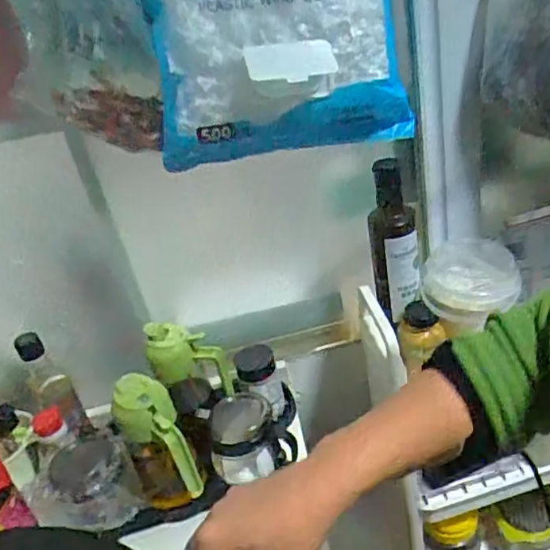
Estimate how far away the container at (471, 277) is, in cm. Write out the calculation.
Endpoints: (421, 282), (522, 282)
Actual size ≈ 12.5 cm
Apparent size = 522 − 421 = 101 px
Focal length ≈ 610 px
Distance = focal length × actual size / apparent size = 610 × 12.5 / 101 = 75.5 cm
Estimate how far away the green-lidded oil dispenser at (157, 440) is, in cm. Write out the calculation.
Endpoints: (127, 373), (184, 504)
Actual size ≈ 16.4 cm
Apparent size = √((184 − 127)² + (504 − 373)²) = 143 px
Distance = focal length × actual size / apparent size = 610 × 16.4 / 143 = 70.0 cm
